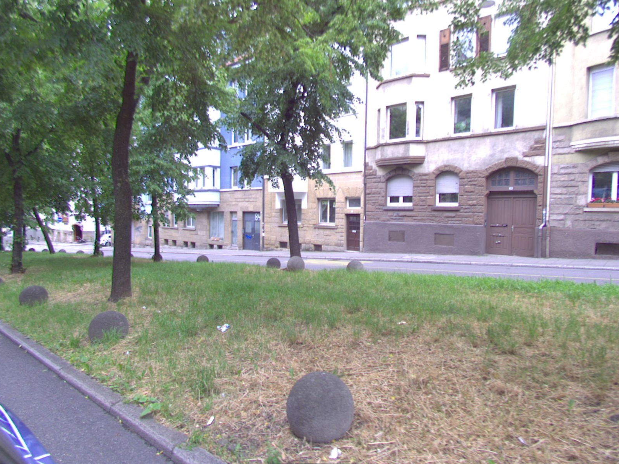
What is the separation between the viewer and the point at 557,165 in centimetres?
1513

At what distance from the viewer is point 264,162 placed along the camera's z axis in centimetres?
1216

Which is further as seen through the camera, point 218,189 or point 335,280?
point 218,189

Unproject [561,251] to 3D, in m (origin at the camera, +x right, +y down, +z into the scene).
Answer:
(9.93, 0.73, 15.03)

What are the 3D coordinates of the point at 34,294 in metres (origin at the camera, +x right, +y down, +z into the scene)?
(-5.43, 1.20, 7.75)

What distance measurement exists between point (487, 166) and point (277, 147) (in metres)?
11.0

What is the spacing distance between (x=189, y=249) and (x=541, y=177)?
27.3 metres

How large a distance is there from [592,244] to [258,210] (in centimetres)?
1950

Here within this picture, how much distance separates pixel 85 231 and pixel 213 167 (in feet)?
114

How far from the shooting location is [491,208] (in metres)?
17.3

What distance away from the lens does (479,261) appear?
15.0m

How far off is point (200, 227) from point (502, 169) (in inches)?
941

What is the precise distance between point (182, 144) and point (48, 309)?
12.8 ft

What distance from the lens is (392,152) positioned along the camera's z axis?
19.5 meters

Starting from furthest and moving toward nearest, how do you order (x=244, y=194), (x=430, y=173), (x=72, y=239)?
(x=72, y=239)
(x=244, y=194)
(x=430, y=173)

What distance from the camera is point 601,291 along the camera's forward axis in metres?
5.90

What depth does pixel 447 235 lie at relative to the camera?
60.0 ft

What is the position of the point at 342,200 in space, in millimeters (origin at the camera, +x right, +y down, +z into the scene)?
(1934, -1776, 22396)

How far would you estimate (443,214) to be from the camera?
18359 mm

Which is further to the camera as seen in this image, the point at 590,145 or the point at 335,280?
the point at 590,145

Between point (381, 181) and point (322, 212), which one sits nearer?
point (381, 181)

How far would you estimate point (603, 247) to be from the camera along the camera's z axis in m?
14.4

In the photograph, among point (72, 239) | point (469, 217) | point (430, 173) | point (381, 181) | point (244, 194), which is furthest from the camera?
point (72, 239)
